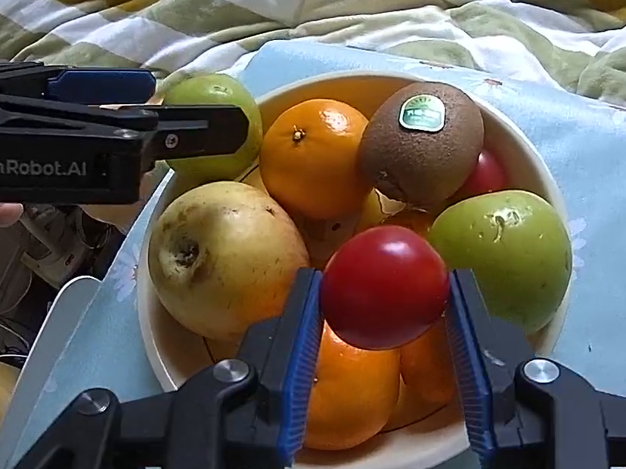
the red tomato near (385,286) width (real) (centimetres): 3.3
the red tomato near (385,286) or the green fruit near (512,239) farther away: green fruit
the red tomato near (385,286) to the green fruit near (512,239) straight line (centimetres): 5.7
